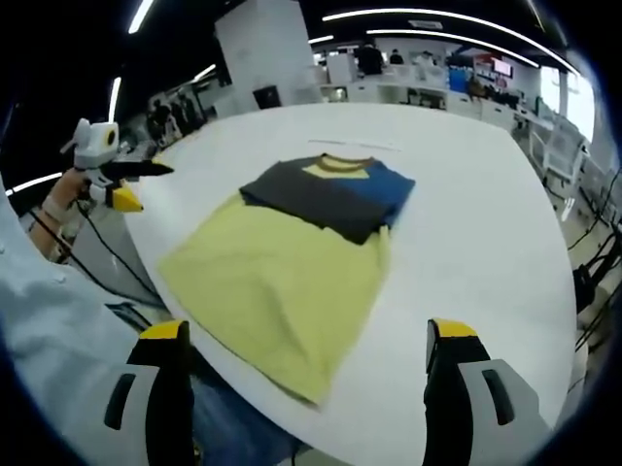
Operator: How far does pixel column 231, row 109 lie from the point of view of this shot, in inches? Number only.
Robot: 74.1
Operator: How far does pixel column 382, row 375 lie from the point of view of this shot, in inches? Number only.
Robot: 6.1
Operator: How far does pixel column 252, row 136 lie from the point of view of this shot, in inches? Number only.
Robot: 31.7
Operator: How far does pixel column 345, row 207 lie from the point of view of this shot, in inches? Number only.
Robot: 12.8
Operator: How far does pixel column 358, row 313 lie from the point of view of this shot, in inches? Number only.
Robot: 8.2
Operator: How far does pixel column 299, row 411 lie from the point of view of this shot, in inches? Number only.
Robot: 5.6
